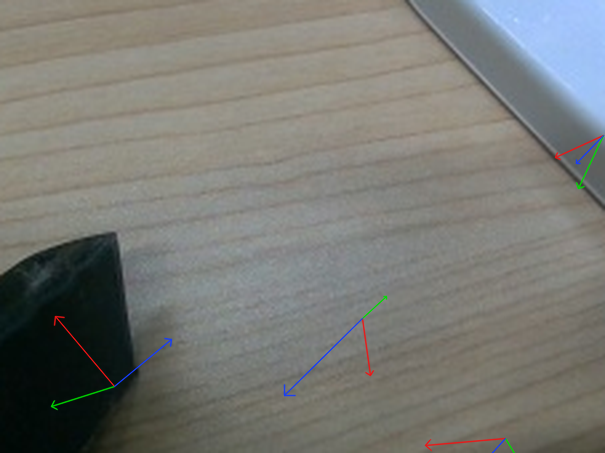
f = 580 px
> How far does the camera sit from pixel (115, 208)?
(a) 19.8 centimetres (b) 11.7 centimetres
b
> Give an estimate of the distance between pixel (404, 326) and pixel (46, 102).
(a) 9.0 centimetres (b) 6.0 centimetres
a
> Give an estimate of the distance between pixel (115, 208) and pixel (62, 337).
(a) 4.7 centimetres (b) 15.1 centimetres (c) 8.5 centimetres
a
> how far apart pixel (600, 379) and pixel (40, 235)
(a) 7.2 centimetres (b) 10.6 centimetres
b
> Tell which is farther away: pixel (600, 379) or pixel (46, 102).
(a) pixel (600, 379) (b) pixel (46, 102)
b
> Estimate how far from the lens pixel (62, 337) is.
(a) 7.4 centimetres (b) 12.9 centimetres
a
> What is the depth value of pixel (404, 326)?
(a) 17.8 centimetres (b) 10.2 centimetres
b
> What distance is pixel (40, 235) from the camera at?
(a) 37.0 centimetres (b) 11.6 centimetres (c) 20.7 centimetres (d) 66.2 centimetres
b
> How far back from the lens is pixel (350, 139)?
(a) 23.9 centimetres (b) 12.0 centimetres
b
